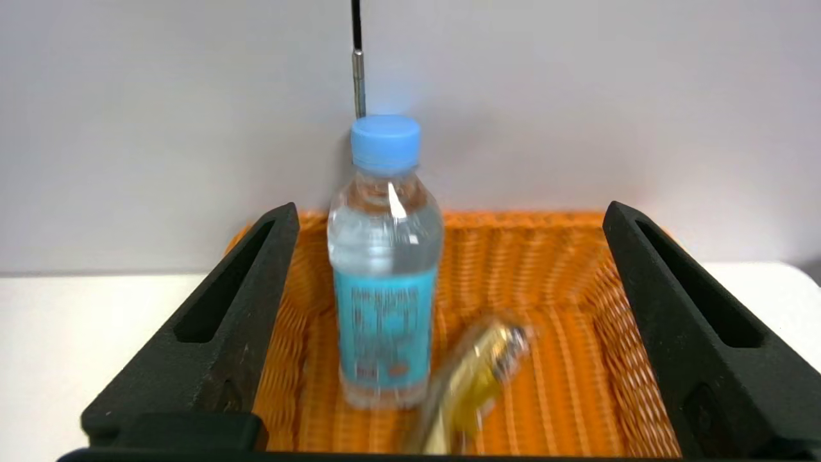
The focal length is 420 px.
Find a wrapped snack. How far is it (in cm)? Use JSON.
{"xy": [474, 378], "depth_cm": 27.1}
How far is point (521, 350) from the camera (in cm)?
29.0
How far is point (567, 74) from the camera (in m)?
0.227
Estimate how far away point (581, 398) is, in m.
0.298
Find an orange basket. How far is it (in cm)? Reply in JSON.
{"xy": [564, 270], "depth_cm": 31.4}
